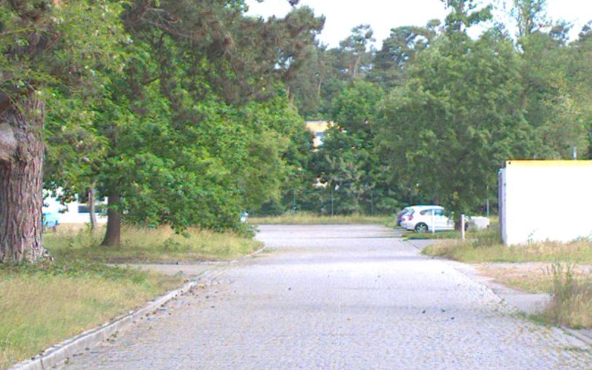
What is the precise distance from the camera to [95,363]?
1072 inches

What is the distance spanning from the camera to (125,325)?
33.5 meters

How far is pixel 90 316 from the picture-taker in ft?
105

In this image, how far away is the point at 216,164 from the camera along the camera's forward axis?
7655 centimetres

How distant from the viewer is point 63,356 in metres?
26.6
